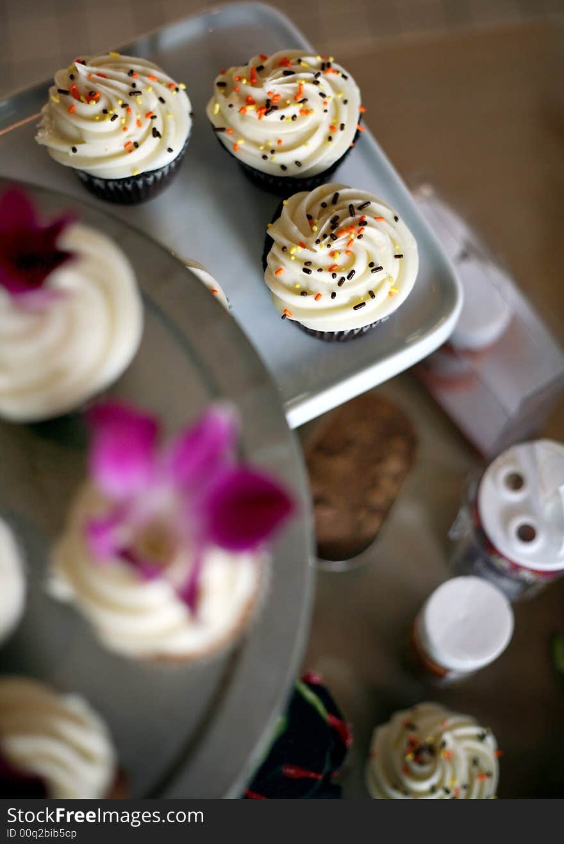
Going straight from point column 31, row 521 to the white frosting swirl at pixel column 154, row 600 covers 6 centimetres.
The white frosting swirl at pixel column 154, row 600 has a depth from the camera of 35 centimetres.
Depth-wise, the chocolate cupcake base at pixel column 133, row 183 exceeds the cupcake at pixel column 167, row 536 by 27 centimetres.
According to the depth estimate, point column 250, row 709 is 36 centimetres from the camera.
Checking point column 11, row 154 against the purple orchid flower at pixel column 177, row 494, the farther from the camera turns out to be point column 11, row 154.
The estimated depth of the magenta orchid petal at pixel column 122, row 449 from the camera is 35 centimetres.
